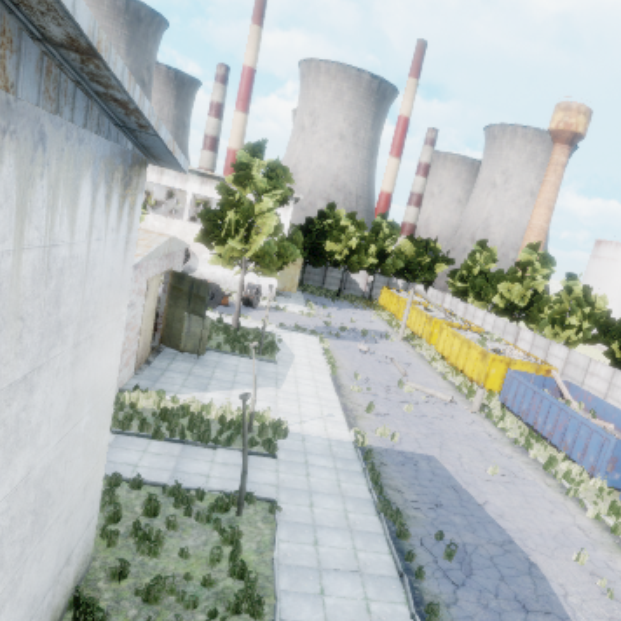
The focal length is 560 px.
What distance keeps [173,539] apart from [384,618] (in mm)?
5151

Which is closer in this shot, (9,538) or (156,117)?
(9,538)

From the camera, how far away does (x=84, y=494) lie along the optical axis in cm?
991

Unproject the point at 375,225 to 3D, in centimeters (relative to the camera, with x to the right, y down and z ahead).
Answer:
(876, -1053, 7311)

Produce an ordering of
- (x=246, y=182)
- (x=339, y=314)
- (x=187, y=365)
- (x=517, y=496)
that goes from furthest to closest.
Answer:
(x=339, y=314), (x=246, y=182), (x=187, y=365), (x=517, y=496)

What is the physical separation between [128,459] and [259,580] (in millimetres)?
6346

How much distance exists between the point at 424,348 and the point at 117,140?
1659 inches

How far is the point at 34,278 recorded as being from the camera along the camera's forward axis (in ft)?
20.6

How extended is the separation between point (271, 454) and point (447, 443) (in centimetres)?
898

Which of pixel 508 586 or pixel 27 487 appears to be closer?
pixel 27 487

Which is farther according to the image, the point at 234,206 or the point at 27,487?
the point at 234,206

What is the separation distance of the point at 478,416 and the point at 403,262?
2010 inches

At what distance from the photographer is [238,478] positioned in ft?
54.1

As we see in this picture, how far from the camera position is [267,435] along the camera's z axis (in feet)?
62.7

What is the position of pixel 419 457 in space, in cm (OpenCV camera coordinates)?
(434, 585, 2116)

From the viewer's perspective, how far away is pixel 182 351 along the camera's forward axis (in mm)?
28930

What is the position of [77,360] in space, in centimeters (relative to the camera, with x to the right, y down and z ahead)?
(-320, 75, 824)

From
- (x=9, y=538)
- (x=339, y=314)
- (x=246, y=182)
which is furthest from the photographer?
(x=339, y=314)

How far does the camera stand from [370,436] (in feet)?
73.7

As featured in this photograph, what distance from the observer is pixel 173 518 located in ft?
45.0

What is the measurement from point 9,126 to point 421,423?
23.1 meters

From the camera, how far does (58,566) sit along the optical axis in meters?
9.01

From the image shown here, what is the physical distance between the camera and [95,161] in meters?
7.60
